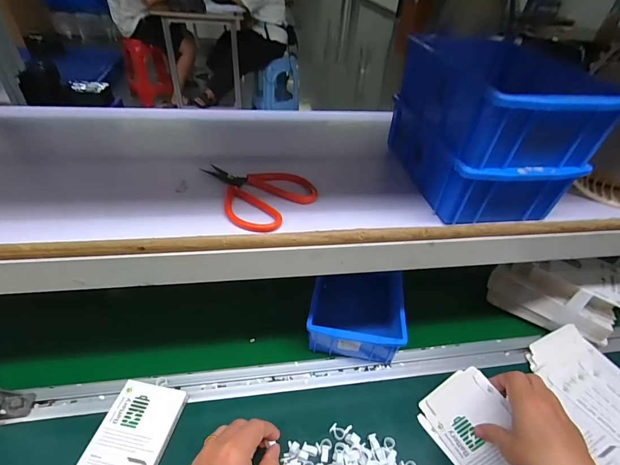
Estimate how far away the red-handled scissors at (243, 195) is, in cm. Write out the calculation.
Opposite edges: (201, 171), (311, 183)
Real span parallel to the image plane ~ 11.6 cm
Apparent span = sqrt((311 - 201)**2 + (183 - 171)**2) = 111 px
Focal length ~ 340 px
Depth = focal length * real span / apparent span = 340 * 11.6 / 111 = 35.5 cm
